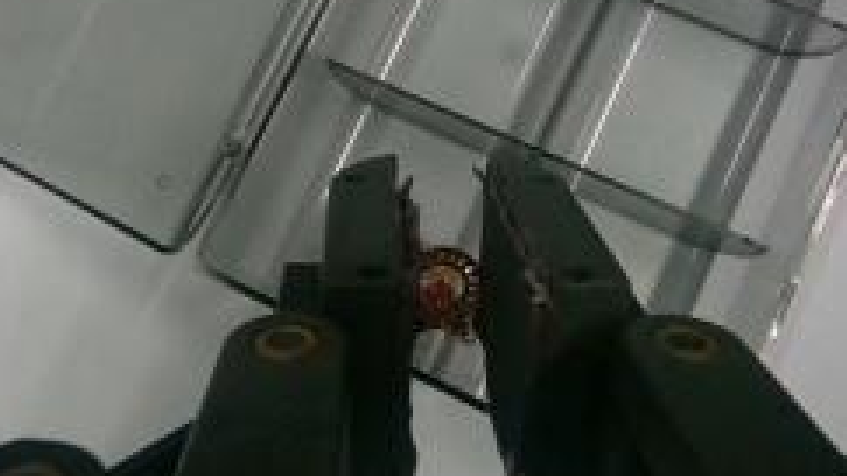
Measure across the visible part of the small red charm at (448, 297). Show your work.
Actual size ≈ 1.0 cm
Opposite edges: (448, 250), (448, 334)
Size in the image = 334 − 250 = 84 px
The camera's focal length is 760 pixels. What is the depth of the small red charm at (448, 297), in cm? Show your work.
Distance from the camera = focal length × actual size ÷ size in the image = 760 × 1.0 ÷ 84 = 9.0 cm
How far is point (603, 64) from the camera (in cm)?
21.4
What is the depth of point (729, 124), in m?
0.208
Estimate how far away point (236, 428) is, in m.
0.062
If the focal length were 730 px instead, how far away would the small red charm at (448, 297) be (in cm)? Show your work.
Distance from the camera = focal length × actual size ÷ size in the image = 730 × 1.0 ÷ 84 = 8.7 cm
